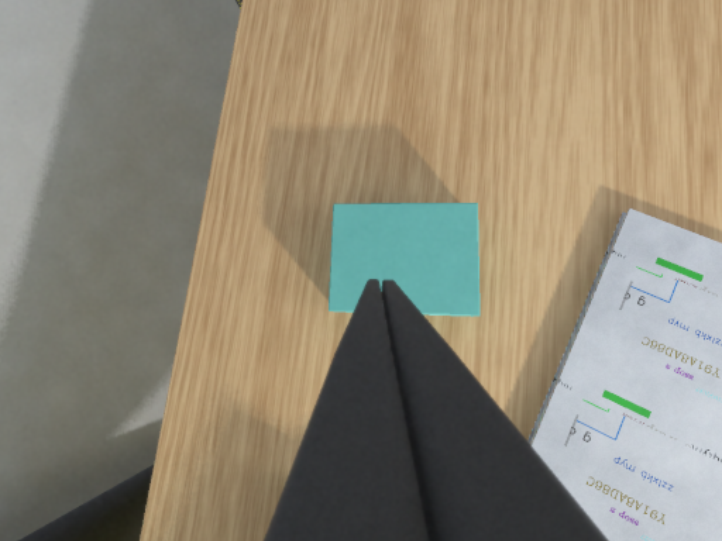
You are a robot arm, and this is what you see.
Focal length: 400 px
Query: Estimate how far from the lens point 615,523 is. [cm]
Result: Roughly 23.8 cm.
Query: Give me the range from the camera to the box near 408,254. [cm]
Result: Depth: 24.7 cm.
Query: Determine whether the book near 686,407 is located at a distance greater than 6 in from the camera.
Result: yes
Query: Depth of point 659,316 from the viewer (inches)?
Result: Looks like 9.8 in.
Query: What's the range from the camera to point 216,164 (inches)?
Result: 12.1 in.
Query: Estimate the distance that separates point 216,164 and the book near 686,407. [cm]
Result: Straight line: 35.2 cm.
